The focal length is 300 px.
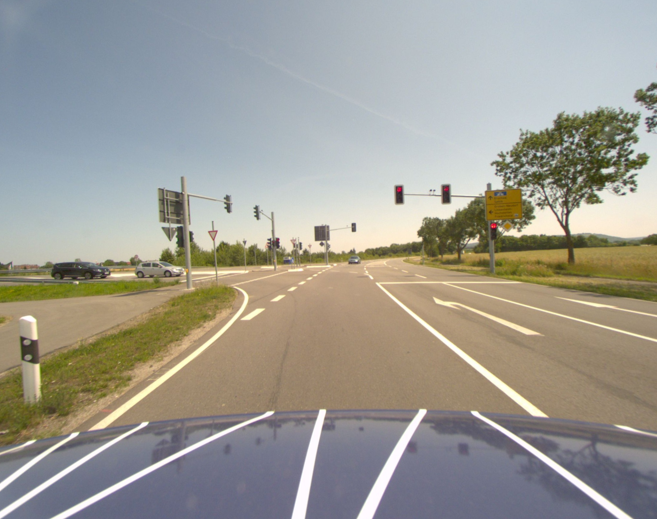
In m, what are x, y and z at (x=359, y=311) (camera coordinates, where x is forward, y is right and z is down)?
(8.58, 0.88, 1.51)

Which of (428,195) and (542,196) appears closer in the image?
(428,195)

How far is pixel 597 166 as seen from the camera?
23.5 metres

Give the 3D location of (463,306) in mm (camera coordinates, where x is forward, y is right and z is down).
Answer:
(8910, 4009, 1414)

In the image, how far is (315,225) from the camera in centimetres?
4456

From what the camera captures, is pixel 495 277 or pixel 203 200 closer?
pixel 203 200

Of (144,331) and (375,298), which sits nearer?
(144,331)

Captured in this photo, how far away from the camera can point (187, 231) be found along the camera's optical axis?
52.1 feet

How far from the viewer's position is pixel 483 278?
63.4ft

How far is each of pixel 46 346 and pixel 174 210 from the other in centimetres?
1029

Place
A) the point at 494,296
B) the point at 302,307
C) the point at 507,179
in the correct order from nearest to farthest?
1. the point at 302,307
2. the point at 494,296
3. the point at 507,179

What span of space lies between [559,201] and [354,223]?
24.0 meters

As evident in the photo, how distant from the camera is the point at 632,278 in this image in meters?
17.7

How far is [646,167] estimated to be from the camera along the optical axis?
19.7 meters

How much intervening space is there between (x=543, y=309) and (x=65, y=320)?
49.2 ft

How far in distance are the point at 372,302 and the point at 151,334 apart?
21.5 feet

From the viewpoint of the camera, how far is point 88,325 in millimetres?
8785

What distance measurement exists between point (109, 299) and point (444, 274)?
68.7 ft

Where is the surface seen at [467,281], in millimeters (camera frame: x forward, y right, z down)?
(16638, 7686, 1234)

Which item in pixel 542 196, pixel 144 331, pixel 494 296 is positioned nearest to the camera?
pixel 144 331

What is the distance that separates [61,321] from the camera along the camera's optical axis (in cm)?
955

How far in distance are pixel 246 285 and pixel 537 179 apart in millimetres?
23591

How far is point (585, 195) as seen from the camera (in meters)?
23.5
